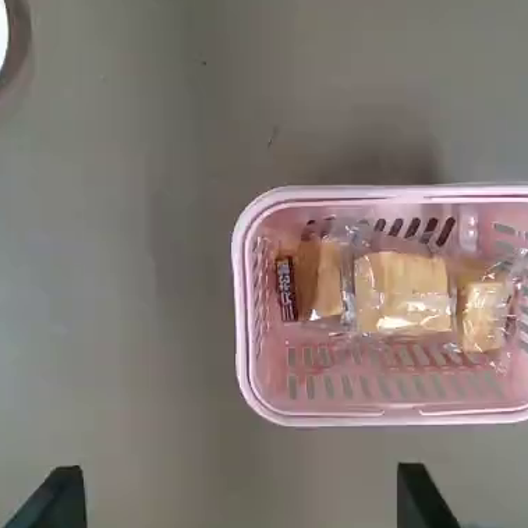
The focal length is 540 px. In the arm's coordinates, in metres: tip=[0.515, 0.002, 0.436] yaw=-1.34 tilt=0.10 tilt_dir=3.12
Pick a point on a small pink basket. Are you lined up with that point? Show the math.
Small pink basket: at (303, 381)
Where the gripper would land: (276, 252)
Gap right in the image ~ 0.024 m
Gap up in the image ~ -0.116 m
Image right, in the arm's axes = (cos(yaw), sin(yaw)) = (cos(-1.34), sin(-1.34)) = (0.229, -0.973)
Image up, in the arm's axes = (-sin(yaw), cos(yaw)) = (0.973, 0.229)
Move = gap right * image right + gap up * image up = 0.024 * (0.229, -0.973) + (-0.116) * (0.973, 0.229) = (-0.107, -0.050) m
Goal = tip + move = (0.515, 0.002) + (-0.107, -0.050) = (0.408, -0.048) m
Distance to move = sqrt((-0.107)**2 + (-0.050)**2) = 0.118 m
Lined up (within 0.02 m)? 0.118 >= 0.02, so no
